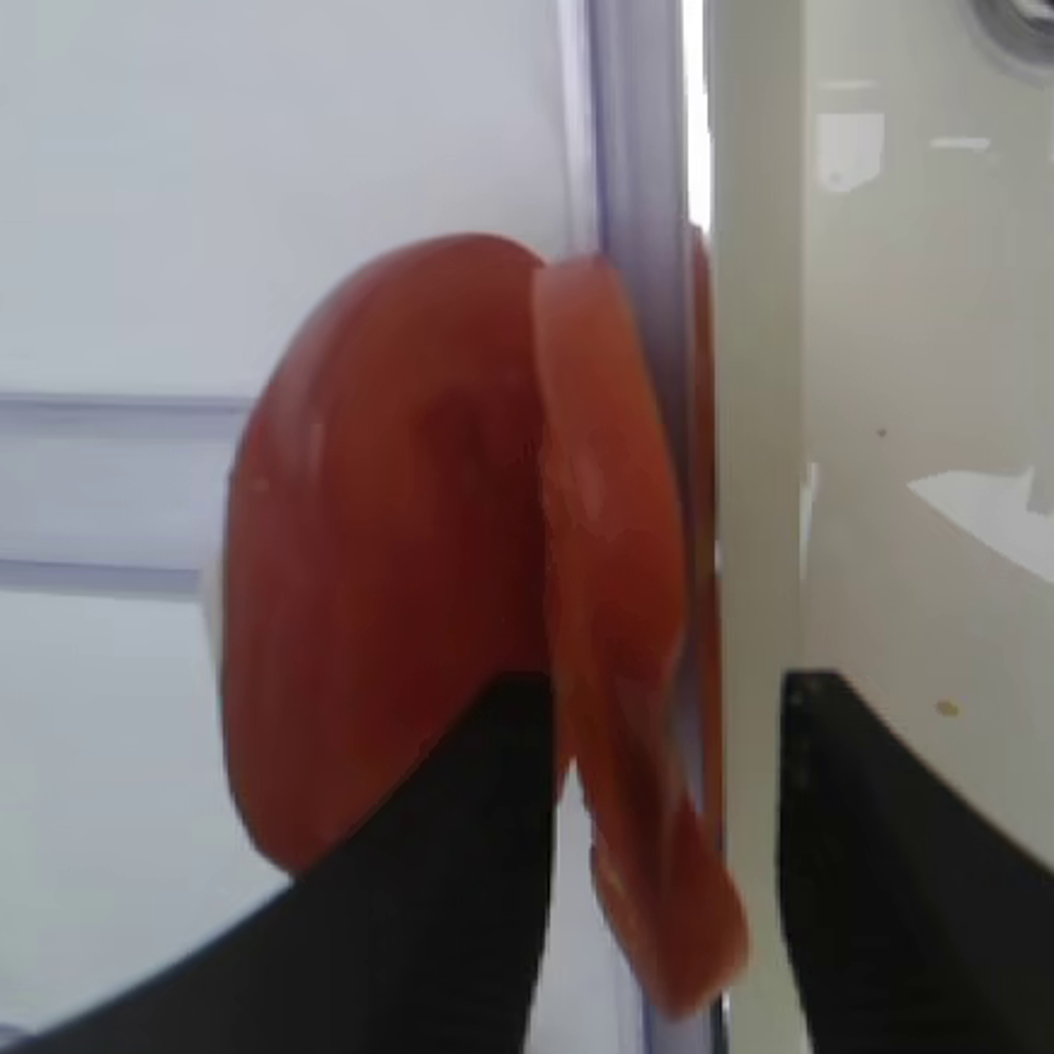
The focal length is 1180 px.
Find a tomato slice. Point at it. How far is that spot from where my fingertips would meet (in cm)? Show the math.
Where the fingertips would meet: pixel (669, 757), depth ≈ 12.1 cm
Tomato slice: pixel (611, 490), depth ≈ 10.9 cm
Ahead = object depth - fingertip depth = 10.9 - 12.1 = -1.2 cm
Right of the fingertips ≈ -0.5 cm
Down from the fingertips ≈ -2.7 cm
Distance = √(ahead² + right² + down²) = √((-1.2)² + (-0.5)² + (-2.7)²) = 3.0 cm
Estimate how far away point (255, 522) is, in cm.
11.8
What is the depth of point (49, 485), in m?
0.201
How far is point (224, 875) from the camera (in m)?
0.223
